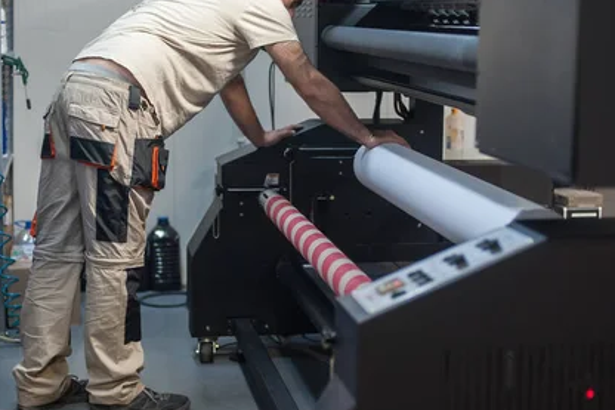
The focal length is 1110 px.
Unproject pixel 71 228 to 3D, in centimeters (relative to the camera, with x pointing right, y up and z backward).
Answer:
(-72, -7, -341)

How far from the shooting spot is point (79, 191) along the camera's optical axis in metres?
3.34

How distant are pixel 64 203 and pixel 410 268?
6.41ft

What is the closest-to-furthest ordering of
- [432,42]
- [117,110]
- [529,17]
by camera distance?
[529,17] < [432,42] < [117,110]

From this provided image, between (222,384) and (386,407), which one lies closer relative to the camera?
(386,407)

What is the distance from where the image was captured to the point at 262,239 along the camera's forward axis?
381 centimetres

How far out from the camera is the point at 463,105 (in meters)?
2.44

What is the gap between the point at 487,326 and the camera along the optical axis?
1565 millimetres

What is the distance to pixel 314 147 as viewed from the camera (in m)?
3.77

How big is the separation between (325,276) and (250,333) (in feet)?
3.21

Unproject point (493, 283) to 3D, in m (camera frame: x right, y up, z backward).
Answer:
(0.26, -0.11, -1.55)

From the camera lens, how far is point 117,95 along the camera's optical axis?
3190mm

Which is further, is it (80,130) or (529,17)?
(80,130)

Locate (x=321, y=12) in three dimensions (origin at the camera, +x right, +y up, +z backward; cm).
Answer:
(4, 60, -344)

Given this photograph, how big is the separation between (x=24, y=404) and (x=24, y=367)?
0.11 m

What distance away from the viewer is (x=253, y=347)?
11.9ft

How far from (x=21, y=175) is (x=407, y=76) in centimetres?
235

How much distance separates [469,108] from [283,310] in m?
1.61

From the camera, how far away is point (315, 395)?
357 centimetres

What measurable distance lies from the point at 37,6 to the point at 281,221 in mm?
1996

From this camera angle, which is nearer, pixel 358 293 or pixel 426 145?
pixel 358 293

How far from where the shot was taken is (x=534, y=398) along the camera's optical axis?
5.26 ft

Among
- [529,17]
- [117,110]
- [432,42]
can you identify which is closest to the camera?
[529,17]
